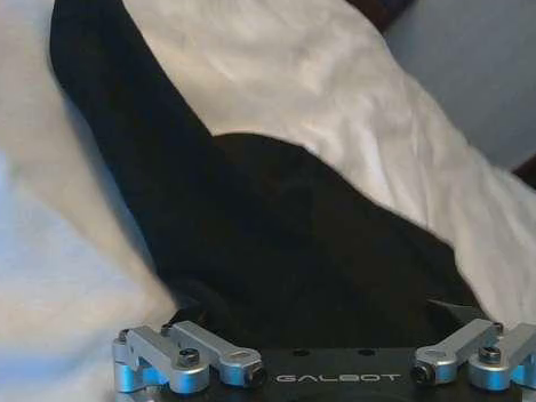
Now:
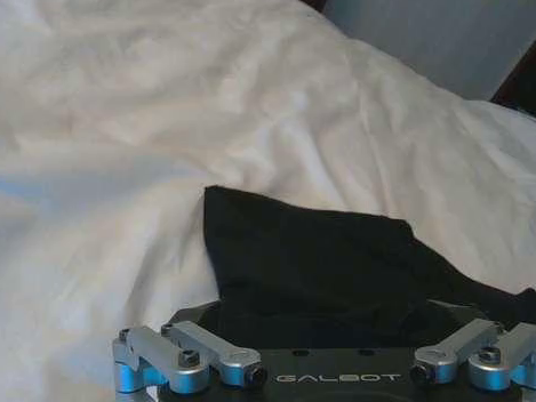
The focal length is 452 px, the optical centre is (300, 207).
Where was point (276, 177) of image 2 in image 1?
[342, 161]
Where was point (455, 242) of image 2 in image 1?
[478, 282]
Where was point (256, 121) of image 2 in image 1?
[330, 107]
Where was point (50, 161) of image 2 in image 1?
[171, 64]
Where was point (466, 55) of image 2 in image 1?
[494, 127]
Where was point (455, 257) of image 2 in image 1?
[477, 294]
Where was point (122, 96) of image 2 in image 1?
[225, 37]
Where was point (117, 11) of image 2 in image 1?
out of view
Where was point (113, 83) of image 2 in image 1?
[219, 23]
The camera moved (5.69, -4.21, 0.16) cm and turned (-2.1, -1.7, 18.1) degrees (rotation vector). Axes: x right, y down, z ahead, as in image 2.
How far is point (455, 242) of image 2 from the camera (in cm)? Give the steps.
Match in image 1: (478, 282)
Lens distortion: small
Without the rotation = (478, 282) rotated by (2.1, 1.7, -18.1) degrees = (505, 205)
Disparity in x = 505 − 455 = 50 px
Pixels from centre = 505 − 300 = 205 px
Depth = (focal length × move right − pixels from centre × move ahead) / disparity = (452 × 5.69 − 205 × 0.16) / 50 = (2571.88 − 32.8) / 50 = 2539.08 / 50 = 50.8 cm
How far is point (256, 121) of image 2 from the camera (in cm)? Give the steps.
Match in image 1: (330, 107)
Lens distortion: small
Without the rotation = (330, 107) rotated by (2.1, 1.7, -18.1) degrees = (308, 83)
Disparity in x = 308 − 256 = 52 px
Pixels from centre = 308 − 300 = 8 px
Depth = (focal length × move right − pixels from centre × move ahead) / disparity = (452 × 5.69 − 8 × 0.16) / 52 = (2571.88 − 1.28) / 52 = 2570.6 / 52 = 49.4 cm
